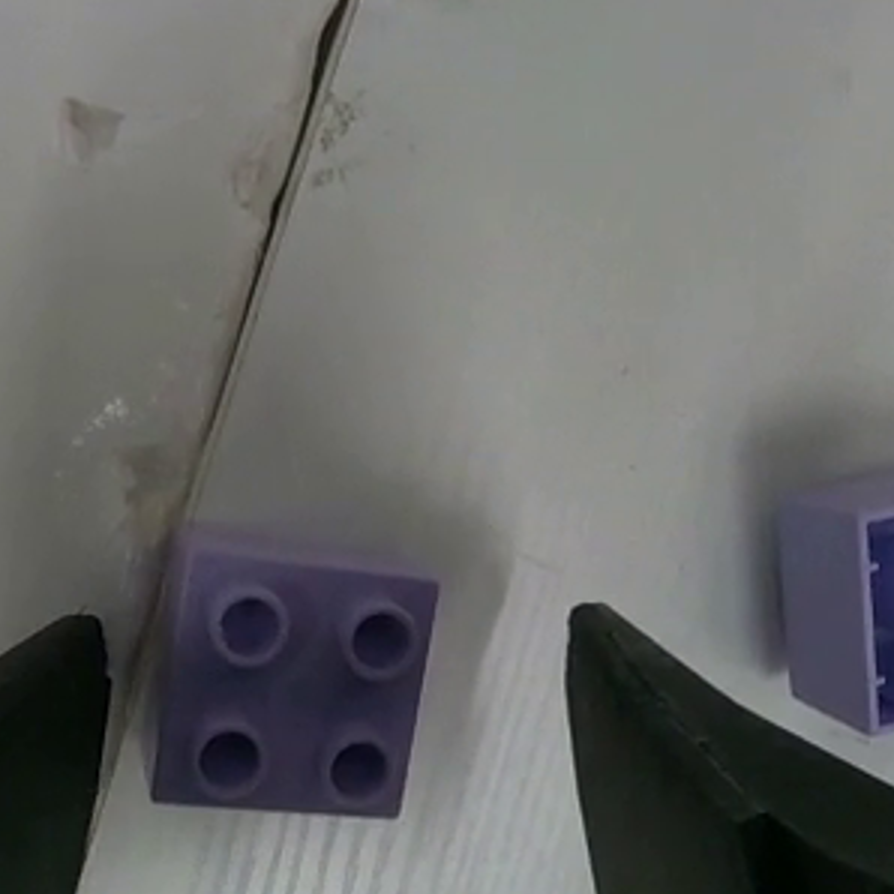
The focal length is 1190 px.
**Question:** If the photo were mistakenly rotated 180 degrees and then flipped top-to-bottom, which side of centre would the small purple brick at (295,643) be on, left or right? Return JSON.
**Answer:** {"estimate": "right"}

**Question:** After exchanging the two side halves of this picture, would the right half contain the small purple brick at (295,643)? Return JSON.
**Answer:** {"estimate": "yes"}

